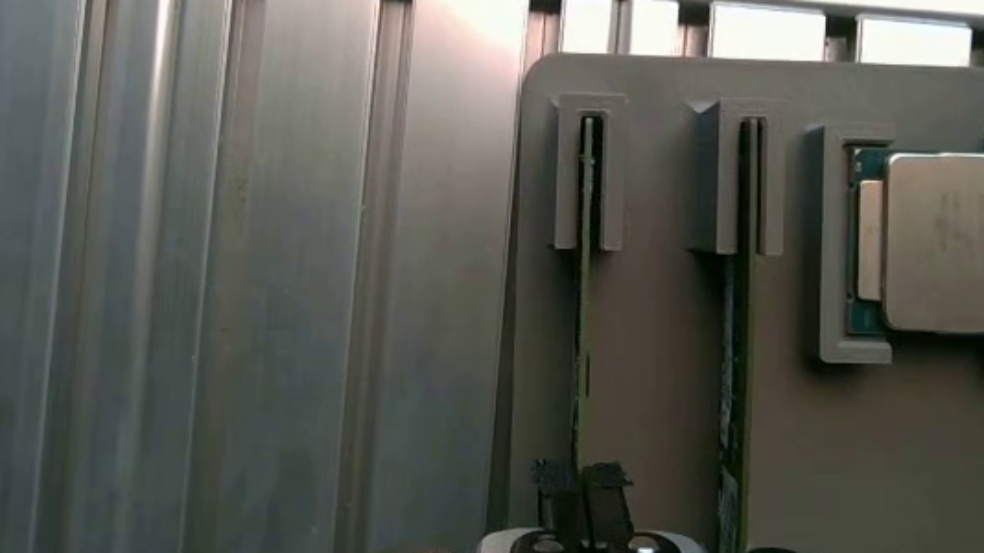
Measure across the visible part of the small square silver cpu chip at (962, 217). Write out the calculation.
Real size ~ 4.2 cm
Opposite edges: (962, 153), (962, 332)
Size in the image = 332 - 153 = 179 px
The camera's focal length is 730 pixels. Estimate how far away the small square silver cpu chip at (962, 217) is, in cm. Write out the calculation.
Depth = focal length * real size / size in the image = 730 * 4.2 / 179 = 17.1 cm
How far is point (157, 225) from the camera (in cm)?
19.3
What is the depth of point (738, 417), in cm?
16.3
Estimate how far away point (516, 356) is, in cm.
18.7
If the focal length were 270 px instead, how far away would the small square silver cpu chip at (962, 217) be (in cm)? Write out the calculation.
Depth = focal length * real size / size in the image = 270 * 4.2 / 179 = 6.3 cm
